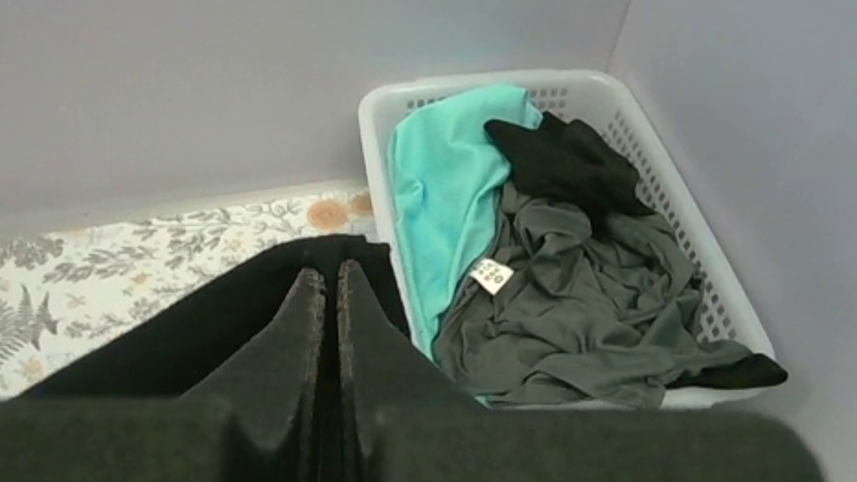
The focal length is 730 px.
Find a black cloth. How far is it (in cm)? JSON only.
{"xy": [561, 162], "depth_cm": 61.9}
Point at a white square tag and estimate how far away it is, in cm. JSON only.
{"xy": [488, 273], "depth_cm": 59.1}
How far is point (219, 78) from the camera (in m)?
0.657
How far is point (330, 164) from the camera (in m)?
0.758
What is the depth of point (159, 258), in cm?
70.1
